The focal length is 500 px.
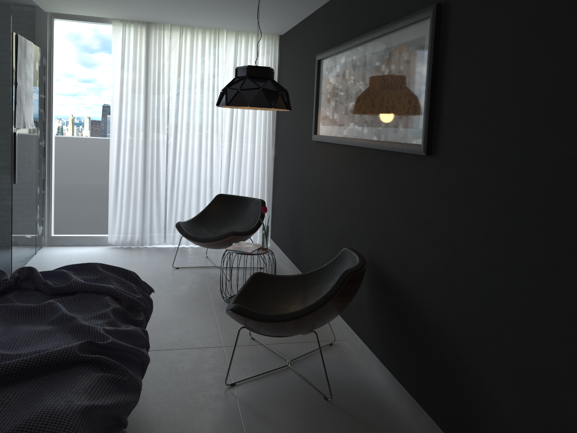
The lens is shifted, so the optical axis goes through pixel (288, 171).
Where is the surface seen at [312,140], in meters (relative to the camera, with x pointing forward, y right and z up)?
(4.29, 0.21, 0.28)

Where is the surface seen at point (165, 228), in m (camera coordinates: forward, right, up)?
(5.68, -1.40, -0.64)

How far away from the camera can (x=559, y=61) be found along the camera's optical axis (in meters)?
1.66

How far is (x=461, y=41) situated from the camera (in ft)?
7.25

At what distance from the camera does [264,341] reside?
333 centimetres

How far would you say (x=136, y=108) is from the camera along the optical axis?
5.50 m

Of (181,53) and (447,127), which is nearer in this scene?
(447,127)

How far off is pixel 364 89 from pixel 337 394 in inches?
72.7

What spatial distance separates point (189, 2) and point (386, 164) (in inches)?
98.7

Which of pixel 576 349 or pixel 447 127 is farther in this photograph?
pixel 447 127

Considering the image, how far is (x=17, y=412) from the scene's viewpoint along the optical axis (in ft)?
5.09

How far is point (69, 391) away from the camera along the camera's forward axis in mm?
1654

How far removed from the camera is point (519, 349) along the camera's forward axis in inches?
70.7

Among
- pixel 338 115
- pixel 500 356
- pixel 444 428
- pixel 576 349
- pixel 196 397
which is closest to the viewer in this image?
pixel 576 349

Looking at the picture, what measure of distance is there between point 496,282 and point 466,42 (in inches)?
40.4

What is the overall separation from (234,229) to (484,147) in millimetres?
3433

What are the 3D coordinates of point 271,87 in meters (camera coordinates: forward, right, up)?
(3.75, -0.13, 0.64)

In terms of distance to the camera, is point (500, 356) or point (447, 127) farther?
point (447, 127)

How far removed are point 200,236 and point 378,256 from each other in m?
2.41

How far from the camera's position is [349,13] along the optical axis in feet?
11.8

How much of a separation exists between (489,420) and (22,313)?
79.8 inches

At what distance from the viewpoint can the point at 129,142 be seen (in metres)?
5.51

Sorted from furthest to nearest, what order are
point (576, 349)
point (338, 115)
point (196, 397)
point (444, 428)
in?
1. point (338, 115)
2. point (196, 397)
3. point (444, 428)
4. point (576, 349)
